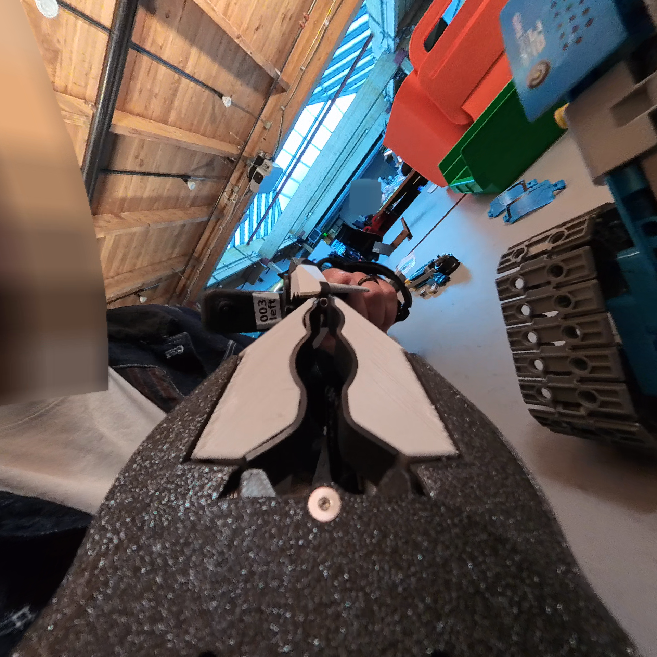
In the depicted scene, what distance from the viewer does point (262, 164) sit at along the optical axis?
15.169ft

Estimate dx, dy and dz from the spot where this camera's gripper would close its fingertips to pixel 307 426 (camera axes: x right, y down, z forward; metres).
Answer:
(-0.029, 0.155, 0.241)

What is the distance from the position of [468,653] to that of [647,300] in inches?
4.68

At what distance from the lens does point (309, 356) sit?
10.8 cm

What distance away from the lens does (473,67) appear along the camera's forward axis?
0.558 metres

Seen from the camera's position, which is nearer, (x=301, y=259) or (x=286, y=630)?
(x=286, y=630)

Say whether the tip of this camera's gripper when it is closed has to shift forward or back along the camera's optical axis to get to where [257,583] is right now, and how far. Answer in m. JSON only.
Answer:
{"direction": "back", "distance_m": 0.110}

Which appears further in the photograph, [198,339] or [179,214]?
[179,214]

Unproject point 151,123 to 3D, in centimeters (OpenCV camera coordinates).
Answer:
(-199.6, -231.7, 310.8)

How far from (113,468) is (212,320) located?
0.162m

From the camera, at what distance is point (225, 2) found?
2.914m

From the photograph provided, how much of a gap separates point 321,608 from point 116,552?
37mm

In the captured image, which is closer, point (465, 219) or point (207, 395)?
point (207, 395)

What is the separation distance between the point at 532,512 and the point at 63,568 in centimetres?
29.5

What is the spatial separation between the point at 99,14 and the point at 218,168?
8.781ft

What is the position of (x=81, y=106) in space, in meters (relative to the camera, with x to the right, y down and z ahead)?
(-2.038, -1.832, 2.279)

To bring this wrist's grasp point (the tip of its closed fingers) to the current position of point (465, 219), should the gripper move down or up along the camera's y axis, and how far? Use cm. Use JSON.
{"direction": "up", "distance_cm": 20.5}

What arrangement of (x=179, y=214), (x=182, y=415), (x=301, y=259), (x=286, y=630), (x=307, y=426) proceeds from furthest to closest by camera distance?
(x=179, y=214) → (x=307, y=426) → (x=301, y=259) → (x=182, y=415) → (x=286, y=630)

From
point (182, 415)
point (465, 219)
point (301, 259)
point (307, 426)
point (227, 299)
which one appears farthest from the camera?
point (465, 219)

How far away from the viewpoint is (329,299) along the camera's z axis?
0.129 meters

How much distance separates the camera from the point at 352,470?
238 millimetres

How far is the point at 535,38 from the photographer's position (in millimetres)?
81

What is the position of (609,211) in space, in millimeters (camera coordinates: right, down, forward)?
(98, -41, 96)

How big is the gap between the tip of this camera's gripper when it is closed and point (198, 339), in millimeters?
307

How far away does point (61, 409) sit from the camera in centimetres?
26.1

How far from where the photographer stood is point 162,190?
13.139ft

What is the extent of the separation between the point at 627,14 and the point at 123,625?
0.507ft
